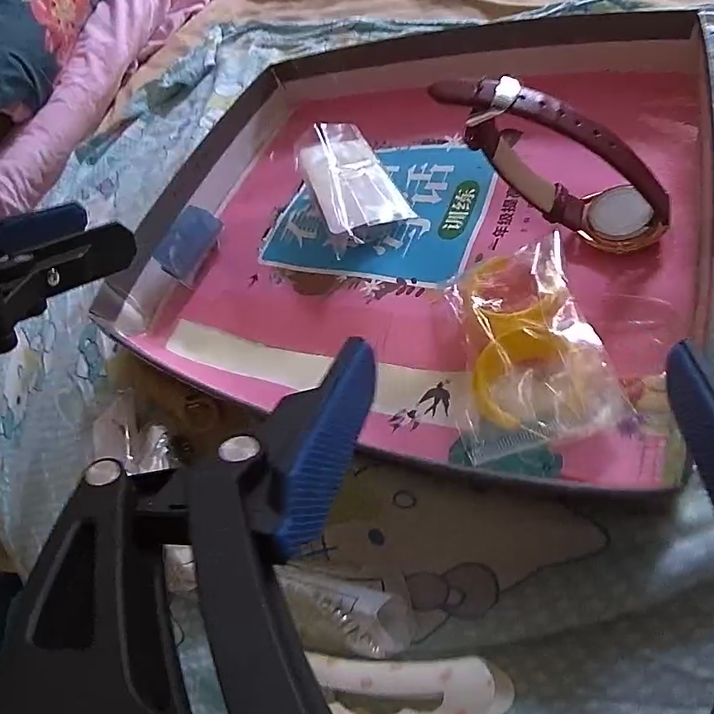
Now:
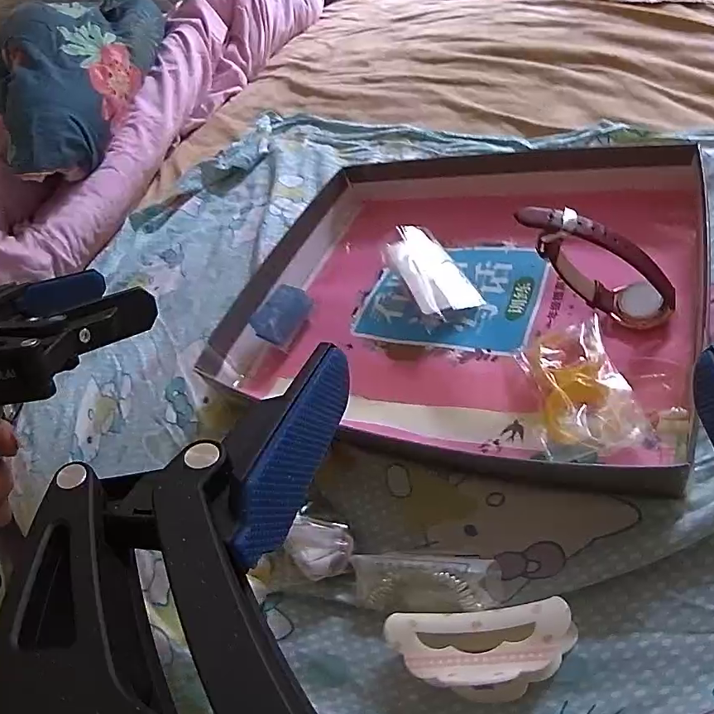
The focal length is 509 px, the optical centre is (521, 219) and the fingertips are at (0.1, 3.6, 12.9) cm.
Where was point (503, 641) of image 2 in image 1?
[404, 709]
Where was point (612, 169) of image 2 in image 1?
[586, 44]
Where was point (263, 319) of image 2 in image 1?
[165, 249]
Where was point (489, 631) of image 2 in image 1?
[382, 696]
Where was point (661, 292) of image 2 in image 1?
[650, 200]
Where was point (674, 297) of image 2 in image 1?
[669, 208]
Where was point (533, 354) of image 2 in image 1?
[466, 289]
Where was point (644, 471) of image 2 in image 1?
[608, 485]
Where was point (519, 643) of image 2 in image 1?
out of view
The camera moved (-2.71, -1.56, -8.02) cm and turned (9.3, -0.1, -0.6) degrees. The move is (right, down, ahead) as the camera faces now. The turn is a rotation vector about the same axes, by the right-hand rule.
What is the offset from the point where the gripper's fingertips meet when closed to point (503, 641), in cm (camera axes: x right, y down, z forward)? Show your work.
Match in image 1: (404, 709)
Lens distortion: too large to triangulate
Depth ≈ 14.4 cm
Right of the camera ≈ -0.7 cm
Down from the camera ≈ 16.1 cm
From the fingertips = (right, down, depth) − fingertips = (-0.7, 16.1, 14.4) − (0.1, 3.6, 12.9) = (-0.8, 12.5, 1.5) cm
Between the fingers? no
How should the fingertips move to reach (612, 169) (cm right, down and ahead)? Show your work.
Match in image 1: (586, 44)
Lens distortion: too large to triangulate
Depth ≈ 35.7 cm
Right of the camera = (x − centre x) × depth / focal length = (612 − 521) × 35.7 / 509 = 6.4 cm
Down from the camera = (y − centre y) × depth / focal length = (169 − 219) × 35.7 / 509 = -3.5 cm
From the fingertips = (right, down, depth) − fingertips = (6.4, -3.5, 35.7) − (0.1, 3.6, 12.9) = (6.3, -7.1, 22.8) cm
Between the fingers? no
